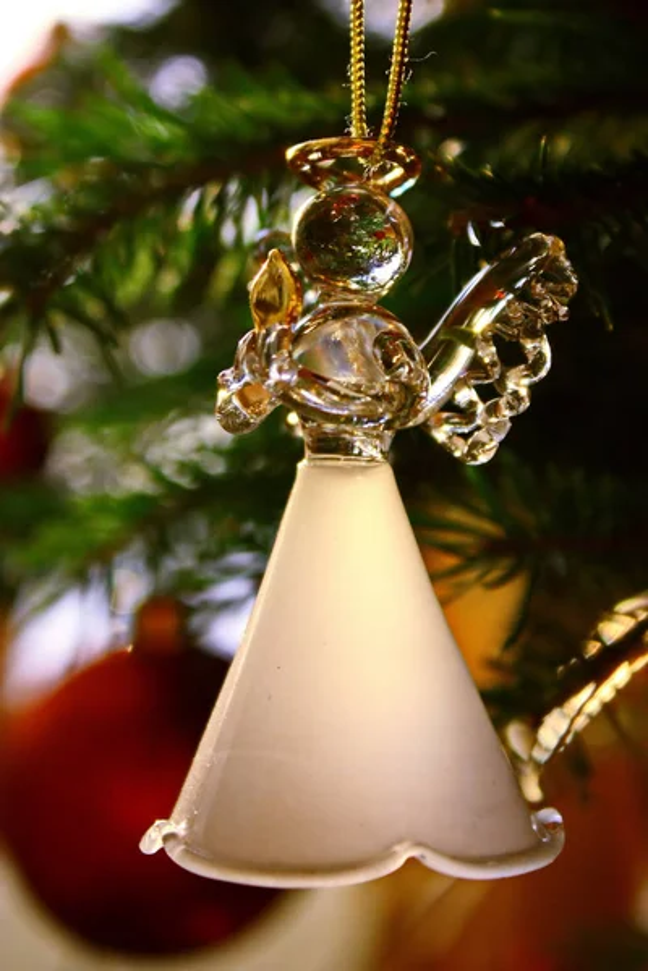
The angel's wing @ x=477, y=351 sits 7.1 in from the camera.
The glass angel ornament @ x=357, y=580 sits 6.8 in from the camera.
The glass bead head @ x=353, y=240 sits 6.9 in from the camera.
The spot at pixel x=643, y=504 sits 8.7 in from the camera.
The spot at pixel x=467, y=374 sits 7.2 in from the camera.
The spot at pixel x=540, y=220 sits 7.6 in from the camera.
